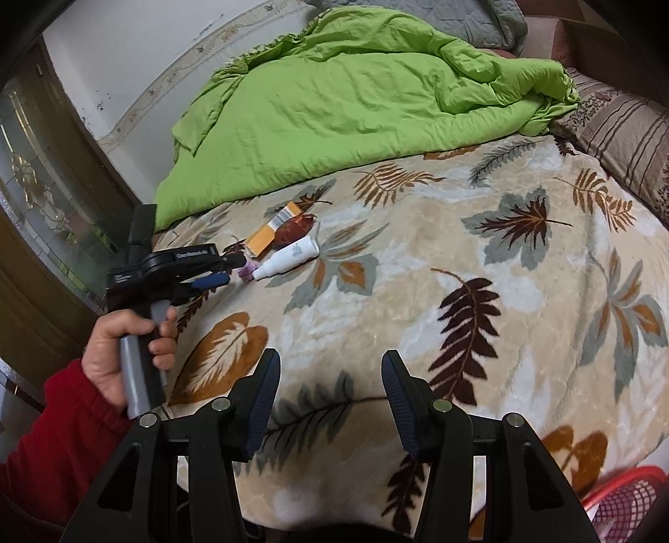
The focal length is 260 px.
Pixel (x=259, y=234) — depth? [cm] Number only.
37.2
Pixel (x=305, y=232) — depth? [cm] Number only.
37.2
Pixel (x=225, y=384) — depth? [cm] Number only.
25.2
Pixel (x=175, y=268) — depth? [cm] Number only.
21.4
Pixel (x=116, y=309) — depth? [cm] Number only.
17.8
Pixel (x=273, y=135) — depth? [cm] Number only.
51.6
What distance separates pixel (x=220, y=143) from the camera? [cm] Number only.
54.6
